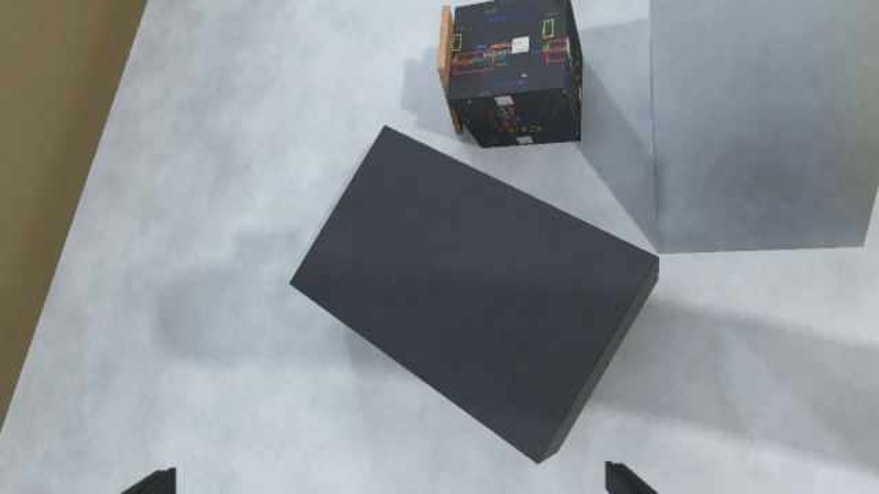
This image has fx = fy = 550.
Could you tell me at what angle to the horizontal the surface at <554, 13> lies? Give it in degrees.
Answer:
about 0 deg
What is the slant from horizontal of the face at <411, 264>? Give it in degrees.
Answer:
about 0 deg
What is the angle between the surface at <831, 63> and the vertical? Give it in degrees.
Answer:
about 37 deg
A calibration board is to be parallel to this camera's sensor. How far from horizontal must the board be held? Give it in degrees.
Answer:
about 26 deg
